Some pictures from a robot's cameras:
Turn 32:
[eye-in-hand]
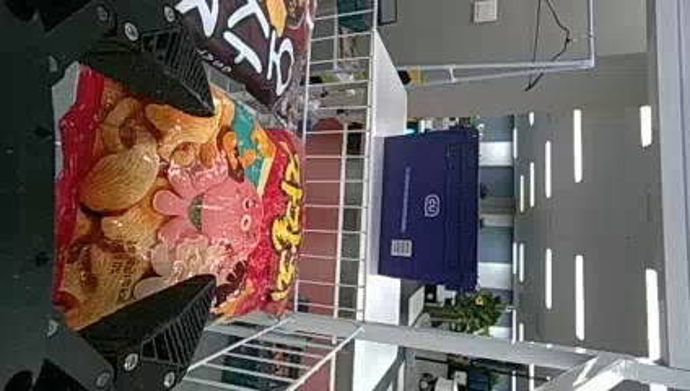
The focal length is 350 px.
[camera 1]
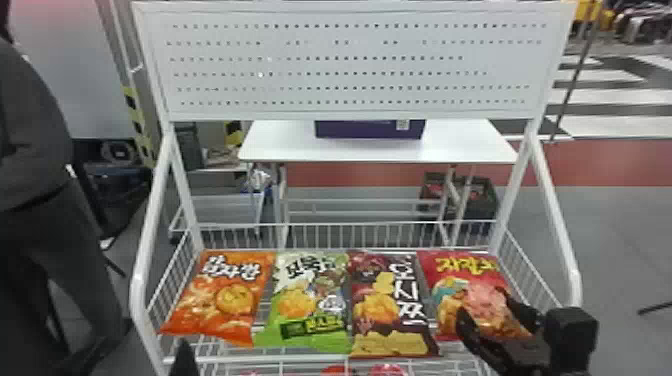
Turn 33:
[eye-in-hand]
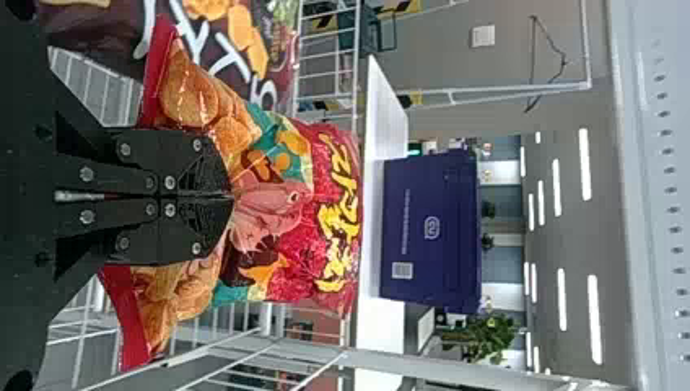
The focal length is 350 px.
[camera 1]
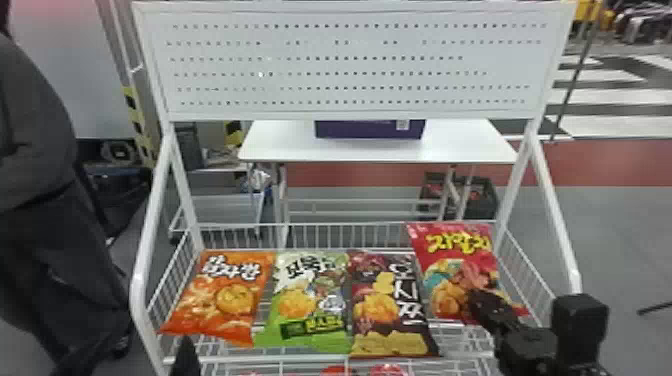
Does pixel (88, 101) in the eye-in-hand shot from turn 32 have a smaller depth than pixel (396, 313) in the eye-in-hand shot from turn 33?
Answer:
Yes.
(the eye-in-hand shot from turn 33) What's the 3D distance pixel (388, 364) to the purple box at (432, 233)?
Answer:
86.2 cm.
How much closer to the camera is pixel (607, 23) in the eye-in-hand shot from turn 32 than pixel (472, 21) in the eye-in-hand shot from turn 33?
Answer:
32.2 cm.
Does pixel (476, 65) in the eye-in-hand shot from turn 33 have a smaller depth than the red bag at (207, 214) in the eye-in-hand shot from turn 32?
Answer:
No.
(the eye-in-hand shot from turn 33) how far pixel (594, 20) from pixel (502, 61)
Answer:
48.0 cm.
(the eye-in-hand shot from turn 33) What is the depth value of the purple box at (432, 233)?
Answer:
117.1 cm.
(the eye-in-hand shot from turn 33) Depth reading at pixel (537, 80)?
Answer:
190.6 cm.
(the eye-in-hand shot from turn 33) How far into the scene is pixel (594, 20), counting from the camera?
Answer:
184.4 cm.
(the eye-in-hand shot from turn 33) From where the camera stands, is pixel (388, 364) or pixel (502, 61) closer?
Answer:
Pixel (388, 364).
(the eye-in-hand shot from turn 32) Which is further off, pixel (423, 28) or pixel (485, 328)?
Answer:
Pixel (485, 328).
